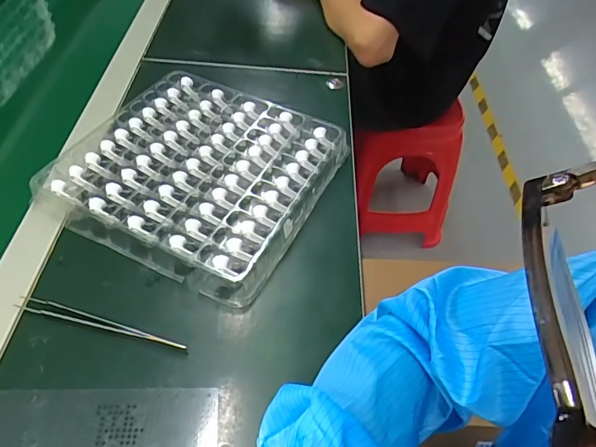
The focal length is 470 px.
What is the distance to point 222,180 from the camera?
1.622 feet

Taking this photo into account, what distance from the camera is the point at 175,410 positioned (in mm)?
360

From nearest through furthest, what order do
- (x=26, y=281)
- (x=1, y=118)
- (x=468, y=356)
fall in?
(x=468, y=356) → (x=26, y=281) → (x=1, y=118)

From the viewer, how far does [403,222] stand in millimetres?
1356

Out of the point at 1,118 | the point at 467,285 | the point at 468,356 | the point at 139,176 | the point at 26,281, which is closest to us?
the point at 468,356

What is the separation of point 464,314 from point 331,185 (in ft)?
0.743

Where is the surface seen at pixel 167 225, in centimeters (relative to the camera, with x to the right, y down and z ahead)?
(-13.0, 0.2, 46.6)

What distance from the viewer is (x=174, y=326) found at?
398 mm

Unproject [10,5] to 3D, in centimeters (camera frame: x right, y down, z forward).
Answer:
(-51.5, -39.0, 83.6)

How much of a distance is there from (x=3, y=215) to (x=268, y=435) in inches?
33.39

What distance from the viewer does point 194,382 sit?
14.76 inches

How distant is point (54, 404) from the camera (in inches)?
14.09

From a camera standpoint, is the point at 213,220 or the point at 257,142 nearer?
the point at 213,220

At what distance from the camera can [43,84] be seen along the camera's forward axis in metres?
0.952

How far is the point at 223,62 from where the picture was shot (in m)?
0.680

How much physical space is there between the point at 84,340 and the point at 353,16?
0.547 meters

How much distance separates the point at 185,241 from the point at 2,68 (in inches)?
24.45

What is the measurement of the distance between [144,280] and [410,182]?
1.226 m

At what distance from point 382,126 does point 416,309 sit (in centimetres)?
82.7

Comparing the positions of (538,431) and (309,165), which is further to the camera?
(309,165)

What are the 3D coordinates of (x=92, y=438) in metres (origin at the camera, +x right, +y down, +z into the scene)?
(-0.152, 0.158, 0.344)

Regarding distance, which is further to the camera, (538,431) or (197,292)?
(197,292)

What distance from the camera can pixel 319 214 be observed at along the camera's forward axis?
0.498 meters
